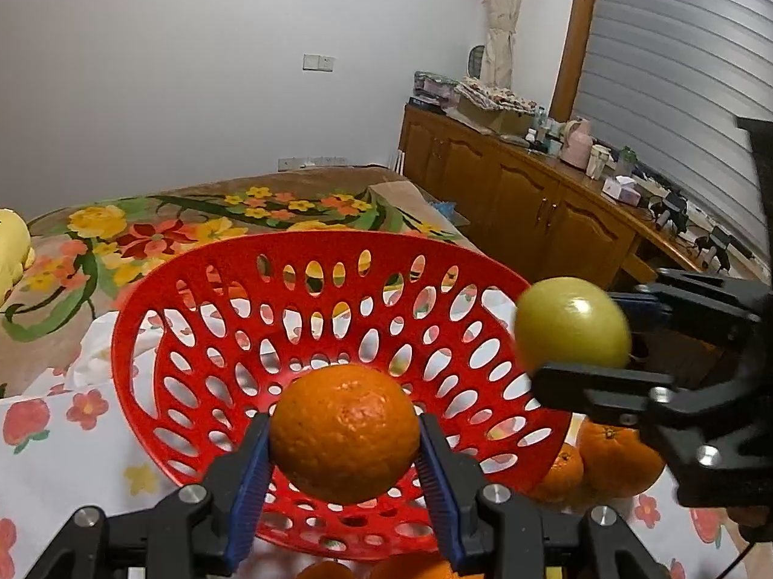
I'm about to grab the small orange at 345,433. How wide is it, in centimeters?
Answer:
4.2 centimetres
Between the red basket at 237,359 and the small orange at 345,433, which is at greater depth?
Answer:
the red basket
Depth reading at the yellow-green fruit at 567,321, in centimeters?
Answer:
11.8 centimetres
